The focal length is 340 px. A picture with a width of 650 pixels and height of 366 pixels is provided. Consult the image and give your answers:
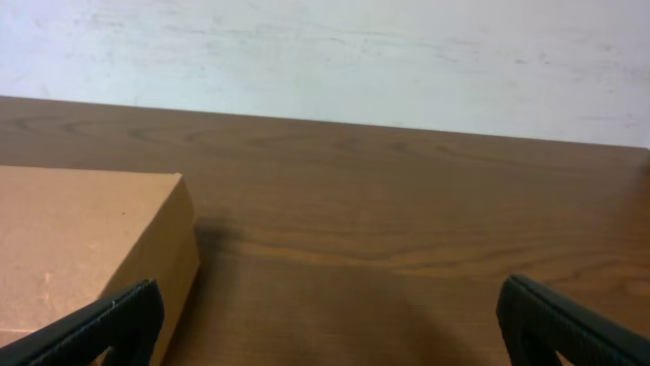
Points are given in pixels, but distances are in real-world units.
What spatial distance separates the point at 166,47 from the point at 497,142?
572 millimetres

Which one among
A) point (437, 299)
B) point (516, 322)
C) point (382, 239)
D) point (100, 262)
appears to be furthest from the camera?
point (382, 239)

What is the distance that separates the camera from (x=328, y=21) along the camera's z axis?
0.49m

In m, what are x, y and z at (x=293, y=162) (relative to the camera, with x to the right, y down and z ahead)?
(-0.045, -0.029, 0.476)

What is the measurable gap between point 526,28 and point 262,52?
1.313ft

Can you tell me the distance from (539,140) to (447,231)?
1.169 ft

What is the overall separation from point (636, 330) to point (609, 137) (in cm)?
43.6

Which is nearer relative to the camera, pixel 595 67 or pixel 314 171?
pixel 314 171

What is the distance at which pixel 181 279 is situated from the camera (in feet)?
0.83

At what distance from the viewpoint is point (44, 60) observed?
56.0cm

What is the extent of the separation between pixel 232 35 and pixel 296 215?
0.32m

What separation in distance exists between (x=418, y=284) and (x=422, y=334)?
0.169ft

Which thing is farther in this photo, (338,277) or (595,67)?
(595,67)

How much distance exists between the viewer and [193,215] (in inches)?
10.56

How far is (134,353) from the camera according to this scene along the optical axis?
83mm

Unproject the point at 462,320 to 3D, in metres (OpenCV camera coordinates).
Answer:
(0.114, 0.114, 0.278)

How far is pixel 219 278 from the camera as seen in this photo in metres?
0.30

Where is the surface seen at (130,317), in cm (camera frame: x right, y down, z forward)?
(-4.7, 3.2, 7.9)

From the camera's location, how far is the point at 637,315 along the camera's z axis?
29.3cm

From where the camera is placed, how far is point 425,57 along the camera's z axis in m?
0.52

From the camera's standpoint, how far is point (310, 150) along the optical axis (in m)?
0.51

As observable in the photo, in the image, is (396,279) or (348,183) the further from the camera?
(348,183)

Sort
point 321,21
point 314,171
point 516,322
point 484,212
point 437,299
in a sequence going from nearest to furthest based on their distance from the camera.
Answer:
point 516,322 → point 437,299 → point 484,212 → point 314,171 → point 321,21
